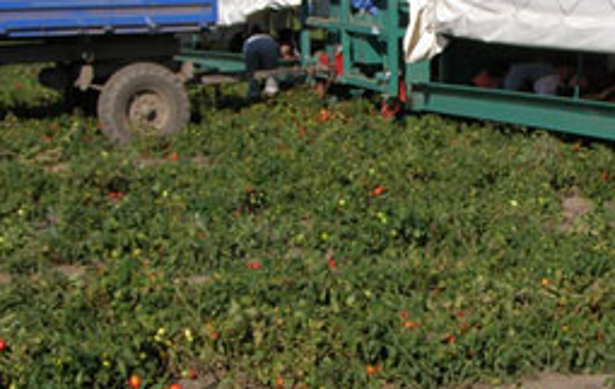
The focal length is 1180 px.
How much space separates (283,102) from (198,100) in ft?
3.71

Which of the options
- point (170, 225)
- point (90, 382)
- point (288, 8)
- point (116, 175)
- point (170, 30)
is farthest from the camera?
point (288, 8)

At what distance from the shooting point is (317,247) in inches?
316

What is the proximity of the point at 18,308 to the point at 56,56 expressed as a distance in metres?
6.08

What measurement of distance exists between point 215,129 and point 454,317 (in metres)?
6.48

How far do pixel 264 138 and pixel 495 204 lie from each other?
3.50m

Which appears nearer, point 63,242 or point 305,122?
point 63,242

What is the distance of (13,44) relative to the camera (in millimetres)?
12504

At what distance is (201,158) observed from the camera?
11.8 m

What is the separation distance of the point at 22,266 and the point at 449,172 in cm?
365

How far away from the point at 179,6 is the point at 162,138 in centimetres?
153

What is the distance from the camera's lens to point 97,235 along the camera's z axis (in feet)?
26.8

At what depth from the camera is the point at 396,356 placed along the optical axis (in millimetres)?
5928

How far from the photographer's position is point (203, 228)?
8.29 meters

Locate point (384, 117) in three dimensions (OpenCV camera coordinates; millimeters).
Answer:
(868, -866, 13172)

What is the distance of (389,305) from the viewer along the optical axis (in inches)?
256

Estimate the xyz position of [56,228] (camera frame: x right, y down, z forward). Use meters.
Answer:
(-1.77, 0.24, 8.57)

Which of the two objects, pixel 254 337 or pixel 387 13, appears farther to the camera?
pixel 387 13

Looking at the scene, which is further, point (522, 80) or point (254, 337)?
point (522, 80)

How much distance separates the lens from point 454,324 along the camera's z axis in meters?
6.18

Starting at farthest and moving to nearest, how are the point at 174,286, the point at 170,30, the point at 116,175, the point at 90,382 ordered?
the point at 170,30
the point at 116,175
the point at 174,286
the point at 90,382

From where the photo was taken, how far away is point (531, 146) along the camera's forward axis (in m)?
11.0

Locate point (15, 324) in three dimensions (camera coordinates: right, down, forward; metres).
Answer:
(-1.53, 0.69, 6.38)
